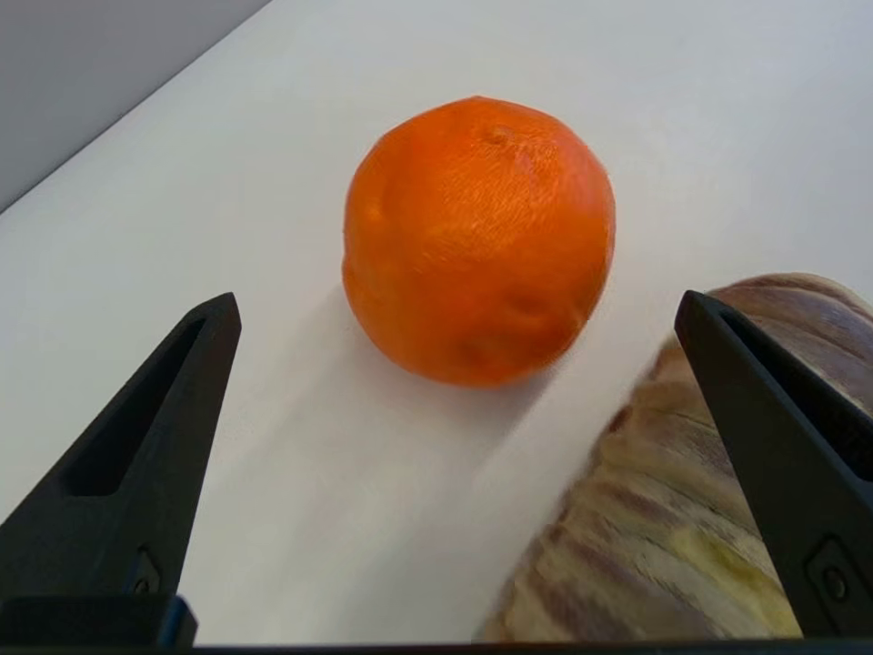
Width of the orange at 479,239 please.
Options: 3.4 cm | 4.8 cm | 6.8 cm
6.8 cm
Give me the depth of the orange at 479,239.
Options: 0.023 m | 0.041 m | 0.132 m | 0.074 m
0.132 m
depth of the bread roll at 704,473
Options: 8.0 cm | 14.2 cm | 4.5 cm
14.2 cm
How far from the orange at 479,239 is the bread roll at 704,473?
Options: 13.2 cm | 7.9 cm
7.9 cm
